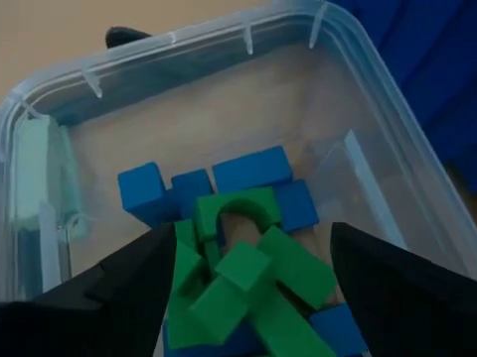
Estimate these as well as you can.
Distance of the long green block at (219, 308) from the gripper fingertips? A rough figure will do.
11 centimetres
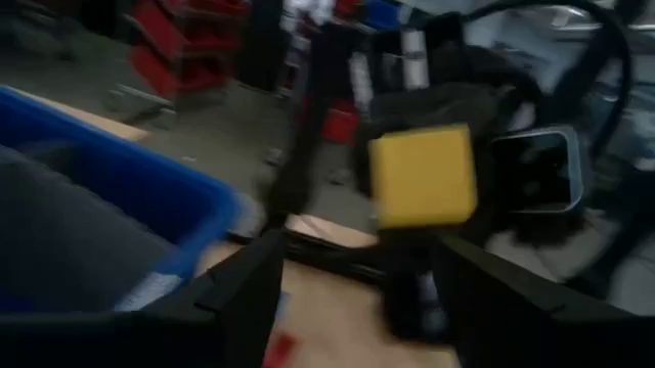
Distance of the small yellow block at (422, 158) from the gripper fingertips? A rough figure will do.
5 centimetres
